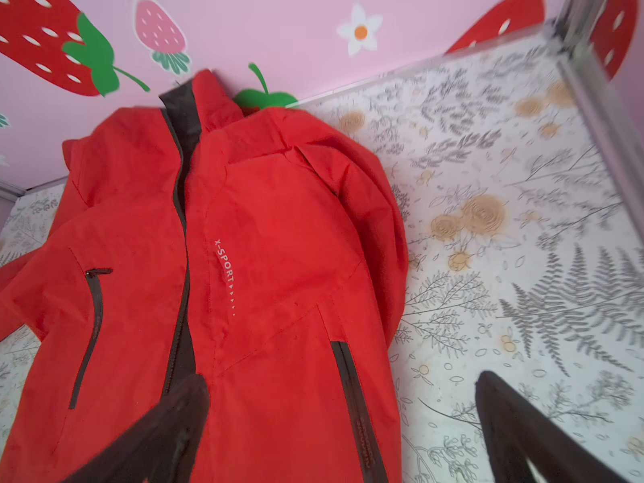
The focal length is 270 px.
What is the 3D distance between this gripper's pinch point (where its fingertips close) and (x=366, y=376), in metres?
0.160

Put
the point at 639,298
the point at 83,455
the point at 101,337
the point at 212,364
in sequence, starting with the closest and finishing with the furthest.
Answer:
the point at 639,298
the point at 212,364
the point at 83,455
the point at 101,337

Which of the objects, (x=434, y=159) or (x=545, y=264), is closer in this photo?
(x=545, y=264)

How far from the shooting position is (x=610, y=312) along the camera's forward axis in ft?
0.685

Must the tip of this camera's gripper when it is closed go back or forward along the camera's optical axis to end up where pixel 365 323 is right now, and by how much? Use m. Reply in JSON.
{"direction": "forward", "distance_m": 0.151}

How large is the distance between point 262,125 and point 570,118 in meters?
0.352

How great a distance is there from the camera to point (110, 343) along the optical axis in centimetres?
39.8

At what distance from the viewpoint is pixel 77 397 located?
388 mm

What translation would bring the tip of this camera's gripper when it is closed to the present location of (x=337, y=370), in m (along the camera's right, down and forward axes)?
(0.008, 0.062, 0.156)

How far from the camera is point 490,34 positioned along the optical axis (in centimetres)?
34.7

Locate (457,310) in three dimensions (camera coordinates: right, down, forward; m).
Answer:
(0.132, 0.062, 0.255)

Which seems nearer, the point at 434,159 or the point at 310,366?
the point at 310,366

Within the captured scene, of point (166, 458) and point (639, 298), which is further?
point (639, 298)

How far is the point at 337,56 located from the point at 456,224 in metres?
0.299

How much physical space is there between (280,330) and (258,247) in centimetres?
9.6

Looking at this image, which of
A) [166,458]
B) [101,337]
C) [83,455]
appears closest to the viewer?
[166,458]

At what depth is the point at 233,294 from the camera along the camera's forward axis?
325 millimetres

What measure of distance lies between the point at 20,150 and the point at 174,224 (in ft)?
1.610

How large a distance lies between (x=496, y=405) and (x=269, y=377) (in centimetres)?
23.3

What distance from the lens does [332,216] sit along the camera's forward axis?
0.254 metres

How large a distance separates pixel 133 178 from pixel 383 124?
402mm

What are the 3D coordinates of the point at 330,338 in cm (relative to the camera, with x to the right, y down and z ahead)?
(0.9, 8.7, 26.2)

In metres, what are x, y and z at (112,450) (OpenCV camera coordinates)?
(-0.049, 0.046, 0.068)

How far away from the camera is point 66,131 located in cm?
55.6

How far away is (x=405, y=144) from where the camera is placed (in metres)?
0.344

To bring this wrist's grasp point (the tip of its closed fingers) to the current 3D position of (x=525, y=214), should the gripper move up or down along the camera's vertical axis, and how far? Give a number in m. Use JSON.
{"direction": "up", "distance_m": 0.075}

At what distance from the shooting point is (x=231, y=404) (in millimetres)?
278
